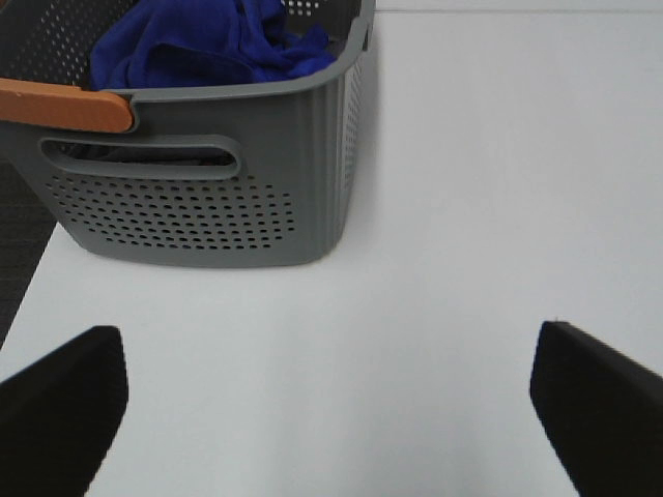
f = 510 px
Prompt: The orange handle is the target. How far do I shift sideways and vertically to align? Measure in m. Use signs: + is right and up.
Response: -0.137, 0.034

Prompt: Sideways move to line up with the grey basket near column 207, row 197, please. Measure in m. Positive means right.
Response: -0.079

Prompt: How far forward along the gripper's pointing direction does the orange handle sit relative to the gripper's fingertips? Measure in m.
Response: 0.175

